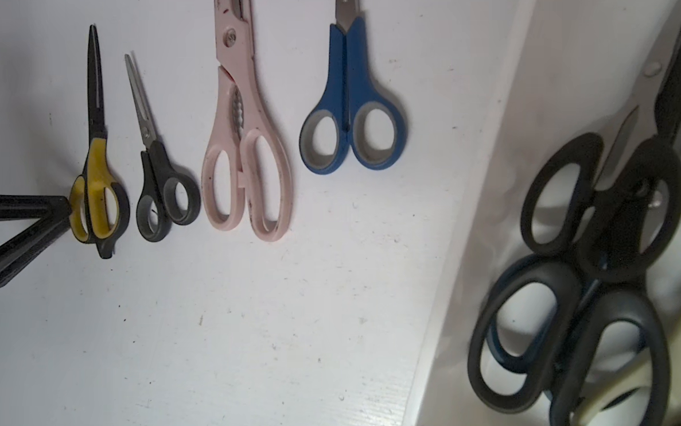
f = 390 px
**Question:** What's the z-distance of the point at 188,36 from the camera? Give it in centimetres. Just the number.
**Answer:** 29.6

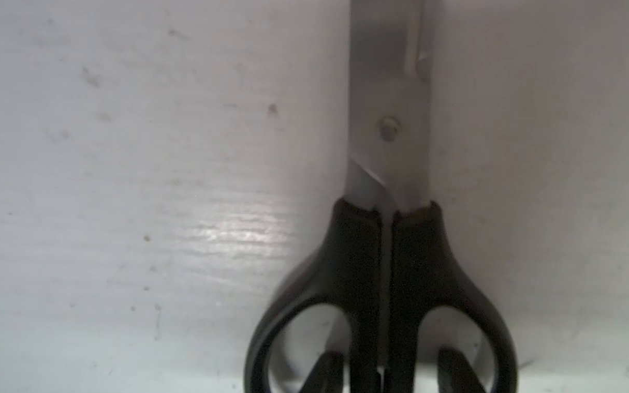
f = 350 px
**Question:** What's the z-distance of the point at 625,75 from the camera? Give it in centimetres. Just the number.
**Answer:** 5.8

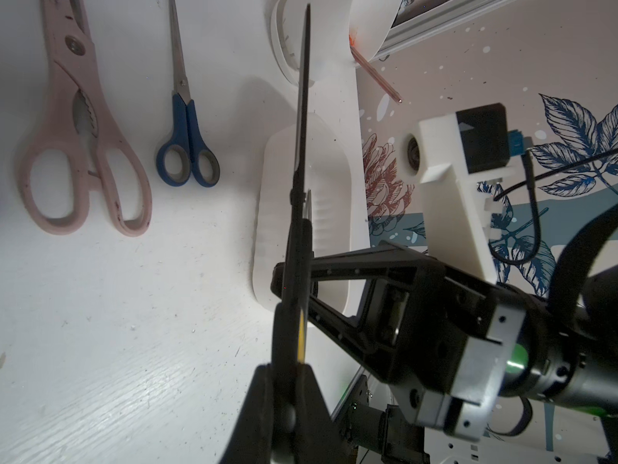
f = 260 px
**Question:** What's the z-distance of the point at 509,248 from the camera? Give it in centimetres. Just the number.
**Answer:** 64.7

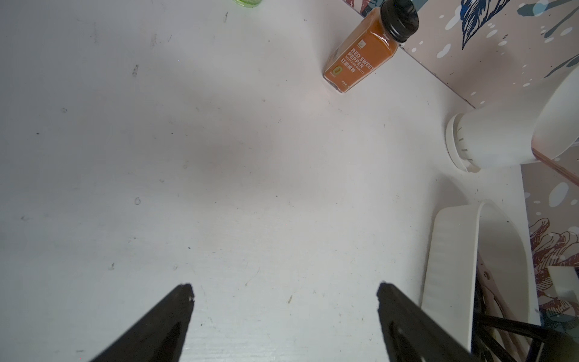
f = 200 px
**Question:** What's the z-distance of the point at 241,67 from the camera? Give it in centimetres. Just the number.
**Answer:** 23.0

